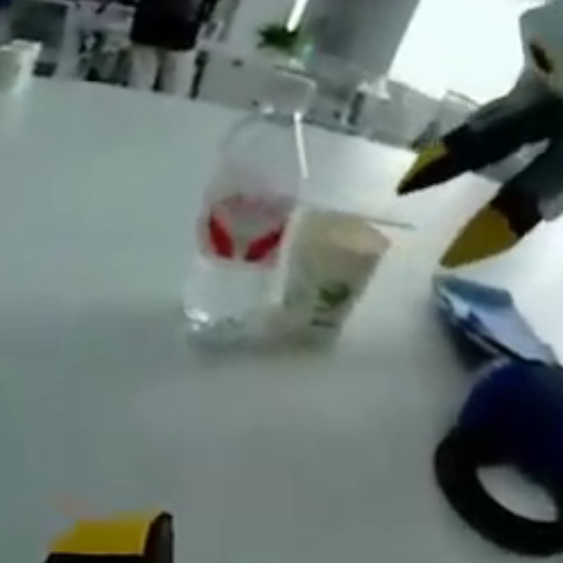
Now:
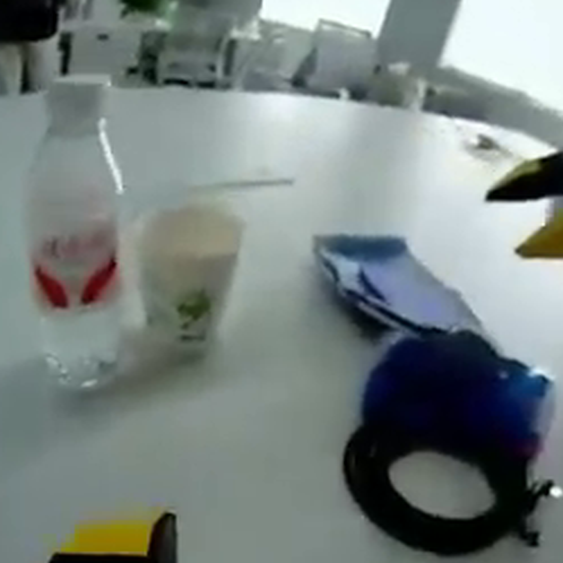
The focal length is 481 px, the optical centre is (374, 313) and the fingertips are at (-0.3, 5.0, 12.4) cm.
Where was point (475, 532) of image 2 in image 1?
[545, 539]
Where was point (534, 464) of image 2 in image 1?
out of view
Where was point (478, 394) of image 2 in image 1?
[559, 425]
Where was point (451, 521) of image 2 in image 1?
[524, 522]
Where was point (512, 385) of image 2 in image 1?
out of view
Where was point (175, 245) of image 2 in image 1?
[330, 238]
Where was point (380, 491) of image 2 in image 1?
[467, 486]
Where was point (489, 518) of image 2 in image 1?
[557, 528]
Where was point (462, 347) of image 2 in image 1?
[554, 381]
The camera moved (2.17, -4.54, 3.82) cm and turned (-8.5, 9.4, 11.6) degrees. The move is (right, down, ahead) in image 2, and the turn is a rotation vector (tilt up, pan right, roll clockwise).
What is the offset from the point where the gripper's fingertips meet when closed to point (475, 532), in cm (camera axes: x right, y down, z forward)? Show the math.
Same point in image 1: (545, 539)
Lens distortion: significant, but it mostly cancels in the depth
Without the rotation = (545, 539) rotated by (8.5, -9.4, -11.6) degrees = (485, 422)
Shift in y = 422 - 532 = -110 px
Pixels from centre = 422 - 313 = 109 px
Depth = (focal length * move down - pixels from centre * move ahead) / shift = (481 * (-4.54) - 109 * 3.82) / (-110) = (-2183.74 - 416.38) / (-110) = -2600.12 / (-110) = 23.6 cm
Right of the camera ≈ 5.5 cm
Down from the camera ≈ 11.8 cm
From the fingertips = (right, down, depth) - fingertips = (5.5, 11.8, 23.6) - (-0.3, 5.0, 12.4) = (5.8, 6.8, 11.2) cm
Would the fingertips close on that exact spot? no
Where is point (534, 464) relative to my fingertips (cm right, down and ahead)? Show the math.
Same point in image 1: out of view, so can't triangulate
Depth by eye ≈ 30.3 cm
Right of the camera ≈ 10.9 cm
Down from the camera ≈ 10.3 cm
From the fingertips = (right, down, depth) - fingertips = (10.9, 10.3, 30.3) - (-0.3, 5.0, 12.4) = (11.2, 5.3, 17.9) cm
Would the fingertips close on that exact spot? no
